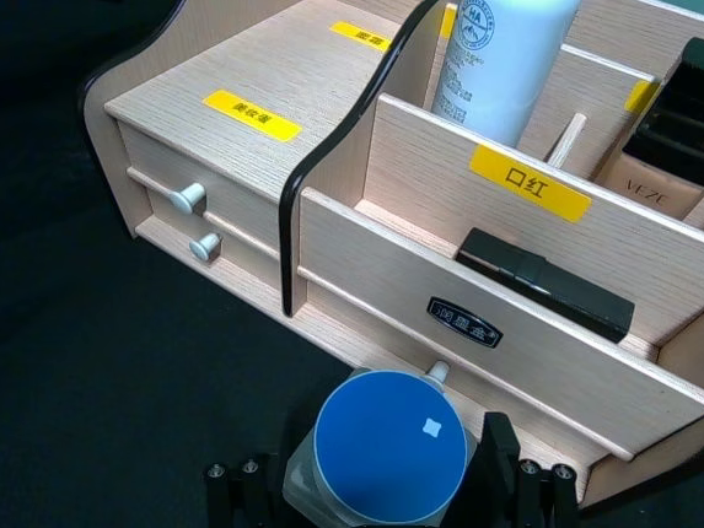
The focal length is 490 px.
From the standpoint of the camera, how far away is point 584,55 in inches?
8.28

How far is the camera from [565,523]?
0.119 metres

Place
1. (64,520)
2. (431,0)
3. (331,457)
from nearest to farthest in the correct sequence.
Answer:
1. (331,457)
2. (64,520)
3. (431,0)

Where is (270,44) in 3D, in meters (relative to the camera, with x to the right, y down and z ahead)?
(-0.045, -0.122, 0.272)

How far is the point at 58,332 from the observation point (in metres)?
0.239

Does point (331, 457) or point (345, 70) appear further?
point (345, 70)

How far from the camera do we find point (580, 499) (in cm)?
20.3

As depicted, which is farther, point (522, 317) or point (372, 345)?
point (372, 345)

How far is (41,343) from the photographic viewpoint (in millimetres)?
235

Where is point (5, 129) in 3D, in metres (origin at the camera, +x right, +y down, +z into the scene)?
(-0.234, -0.091, 0.331)

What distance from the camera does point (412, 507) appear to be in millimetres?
151

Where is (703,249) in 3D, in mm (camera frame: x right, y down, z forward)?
(128, -5, 172)

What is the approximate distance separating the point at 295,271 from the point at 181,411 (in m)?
0.082

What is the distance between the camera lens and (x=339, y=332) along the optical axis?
0.812 ft

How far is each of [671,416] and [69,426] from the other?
0.780 ft

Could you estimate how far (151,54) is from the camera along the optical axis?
234 millimetres

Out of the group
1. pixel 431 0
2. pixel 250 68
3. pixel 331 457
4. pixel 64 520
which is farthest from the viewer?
pixel 250 68

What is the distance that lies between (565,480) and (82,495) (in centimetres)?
18.4

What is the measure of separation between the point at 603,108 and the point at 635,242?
0.071m

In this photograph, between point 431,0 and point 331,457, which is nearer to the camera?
point 331,457

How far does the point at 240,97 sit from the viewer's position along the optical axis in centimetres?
23.7

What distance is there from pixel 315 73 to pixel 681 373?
218 millimetres

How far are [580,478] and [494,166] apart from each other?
0.466 ft
